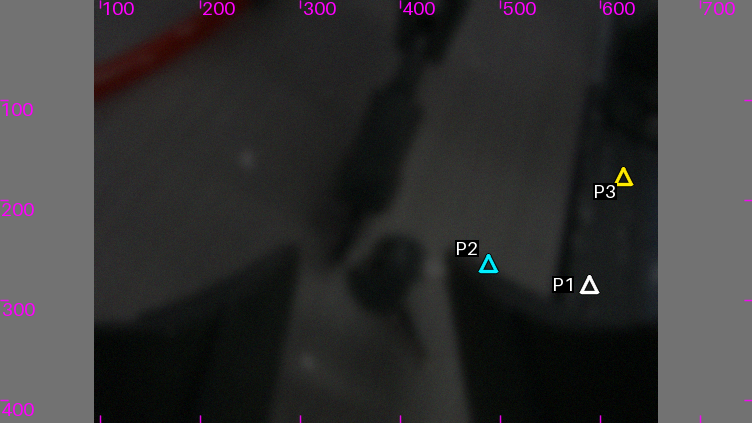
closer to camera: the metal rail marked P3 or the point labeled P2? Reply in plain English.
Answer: Should be the point labeled P2.
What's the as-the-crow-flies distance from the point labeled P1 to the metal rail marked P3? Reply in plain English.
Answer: Roughly 4.0 inches in a straight line.
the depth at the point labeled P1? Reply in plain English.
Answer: Looks like 8.5 inches.
